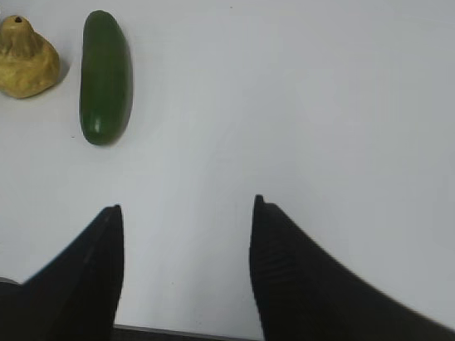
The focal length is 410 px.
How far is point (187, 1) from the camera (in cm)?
52.2
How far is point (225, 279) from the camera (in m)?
0.33
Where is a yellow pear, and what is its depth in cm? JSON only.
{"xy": [20, 62], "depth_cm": 39.7}
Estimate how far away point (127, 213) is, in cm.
36.0
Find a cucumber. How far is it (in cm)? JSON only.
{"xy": [105, 107], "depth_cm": 38.5}
